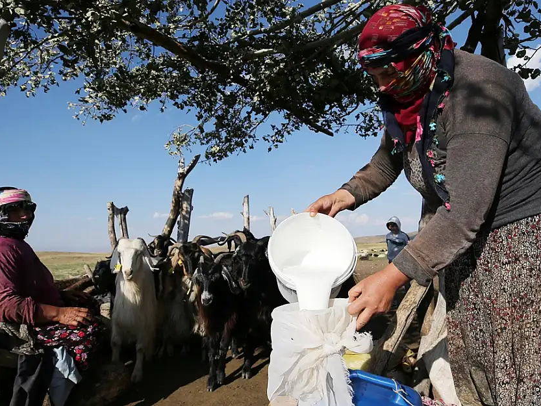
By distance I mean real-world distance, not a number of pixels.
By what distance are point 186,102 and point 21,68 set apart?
2.70 metres

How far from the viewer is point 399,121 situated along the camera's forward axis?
1904 mm

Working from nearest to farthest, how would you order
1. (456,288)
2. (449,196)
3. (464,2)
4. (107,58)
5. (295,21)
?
(449,196), (456,288), (464,2), (295,21), (107,58)

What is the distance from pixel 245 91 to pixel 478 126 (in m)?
6.12

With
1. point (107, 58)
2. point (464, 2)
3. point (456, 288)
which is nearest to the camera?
point (456, 288)

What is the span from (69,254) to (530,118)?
2253cm

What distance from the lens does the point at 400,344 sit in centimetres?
408

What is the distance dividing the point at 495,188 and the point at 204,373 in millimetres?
5155

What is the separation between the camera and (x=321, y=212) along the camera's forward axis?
7.47 feet

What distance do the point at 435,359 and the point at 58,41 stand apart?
5308 millimetres

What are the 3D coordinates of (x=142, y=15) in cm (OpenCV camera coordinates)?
(-150, -219, 519)

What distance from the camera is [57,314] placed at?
419 cm

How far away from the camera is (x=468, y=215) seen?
4.95ft

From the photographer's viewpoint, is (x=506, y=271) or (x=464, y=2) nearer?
(x=506, y=271)

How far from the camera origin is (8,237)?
4157mm

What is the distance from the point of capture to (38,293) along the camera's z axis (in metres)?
4.26

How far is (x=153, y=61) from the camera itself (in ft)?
23.9

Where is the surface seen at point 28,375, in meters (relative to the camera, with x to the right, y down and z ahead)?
(-2.07, 1.47, 3.80)

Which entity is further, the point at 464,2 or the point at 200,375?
the point at 200,375

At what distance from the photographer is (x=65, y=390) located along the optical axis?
4053mm

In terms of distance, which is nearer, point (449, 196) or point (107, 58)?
point (449, 196)

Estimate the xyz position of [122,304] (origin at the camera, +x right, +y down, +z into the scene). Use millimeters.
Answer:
(-1918, 1322, 5737)

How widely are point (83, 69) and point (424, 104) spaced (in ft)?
22.6
